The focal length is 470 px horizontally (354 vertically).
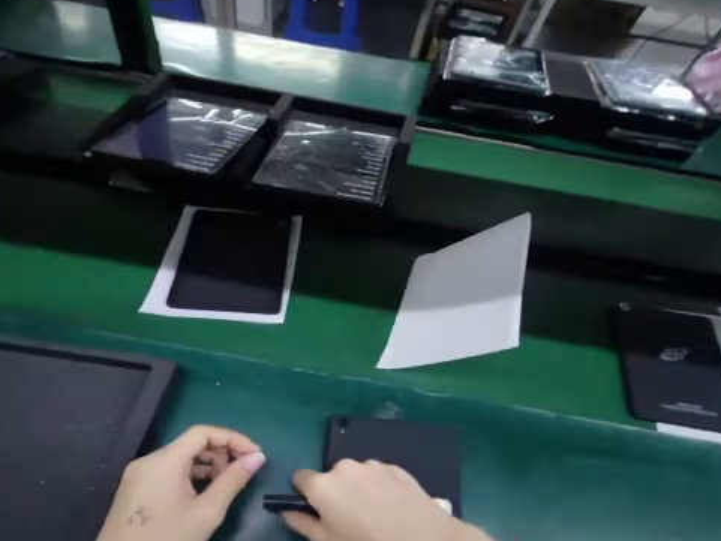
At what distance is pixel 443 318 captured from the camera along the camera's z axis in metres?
0.47

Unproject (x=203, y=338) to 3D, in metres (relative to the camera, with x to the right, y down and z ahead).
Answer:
(-0.162, 0.094, 0.465)

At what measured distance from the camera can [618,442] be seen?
43.5 cm

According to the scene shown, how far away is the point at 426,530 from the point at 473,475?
14.8 cm

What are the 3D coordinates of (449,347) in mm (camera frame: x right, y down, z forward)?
(81, 95, 425)

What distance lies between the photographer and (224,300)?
514 mm

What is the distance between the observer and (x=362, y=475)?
293 millimetres

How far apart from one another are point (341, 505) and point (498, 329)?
23.4 cm

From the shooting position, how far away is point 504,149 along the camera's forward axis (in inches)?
34.07

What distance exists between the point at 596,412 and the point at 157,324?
0.47m

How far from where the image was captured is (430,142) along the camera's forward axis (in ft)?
2.73

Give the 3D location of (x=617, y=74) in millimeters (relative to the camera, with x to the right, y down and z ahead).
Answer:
(440, -429, 982)

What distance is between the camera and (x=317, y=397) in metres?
0.42

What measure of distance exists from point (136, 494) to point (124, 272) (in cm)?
36.6

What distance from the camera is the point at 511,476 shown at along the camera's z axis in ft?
1.27

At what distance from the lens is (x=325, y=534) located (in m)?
0.28
